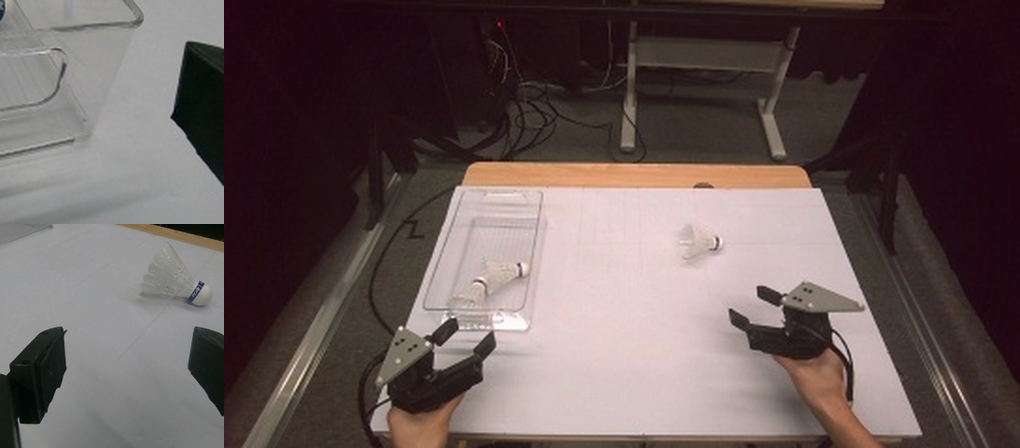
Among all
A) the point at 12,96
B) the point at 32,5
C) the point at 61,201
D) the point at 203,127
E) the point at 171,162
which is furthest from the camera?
the point at 32,5

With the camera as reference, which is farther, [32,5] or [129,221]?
[32,5]

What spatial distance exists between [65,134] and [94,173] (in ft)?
0.081

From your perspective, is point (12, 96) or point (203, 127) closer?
point (203, 127)

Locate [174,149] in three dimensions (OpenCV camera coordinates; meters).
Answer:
(0.035, 0.021, 0.222)

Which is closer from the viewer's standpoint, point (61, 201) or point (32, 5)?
point (61, 201)

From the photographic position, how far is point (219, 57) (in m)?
0.102

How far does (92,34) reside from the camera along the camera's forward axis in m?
0.143

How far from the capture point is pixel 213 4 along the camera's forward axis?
38.4 centimetres

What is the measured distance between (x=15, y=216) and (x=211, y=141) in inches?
3.88

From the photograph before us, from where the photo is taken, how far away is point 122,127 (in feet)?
0.725

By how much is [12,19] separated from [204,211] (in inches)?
7.12

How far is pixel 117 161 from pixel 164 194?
29 mm

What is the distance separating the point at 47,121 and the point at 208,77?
0.306 feet

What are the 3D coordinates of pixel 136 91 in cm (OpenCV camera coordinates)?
(1.5, -1.4, 24.9)

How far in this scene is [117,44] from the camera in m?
0.156

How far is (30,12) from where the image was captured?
263 millimetres

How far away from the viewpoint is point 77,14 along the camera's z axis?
0.205 metres

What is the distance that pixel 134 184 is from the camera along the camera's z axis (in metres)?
0.195

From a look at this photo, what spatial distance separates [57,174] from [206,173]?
0.085 m

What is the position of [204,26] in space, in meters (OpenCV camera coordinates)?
(0.081, -0.078, 0.344)

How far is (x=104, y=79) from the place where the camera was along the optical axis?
0.172 m

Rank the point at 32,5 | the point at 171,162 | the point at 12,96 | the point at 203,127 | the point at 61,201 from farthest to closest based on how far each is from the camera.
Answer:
1. the point at 32,5
2. the point at 171,162
3. the point at 61,201
4. the point at 12,96
5. the point at 203,127
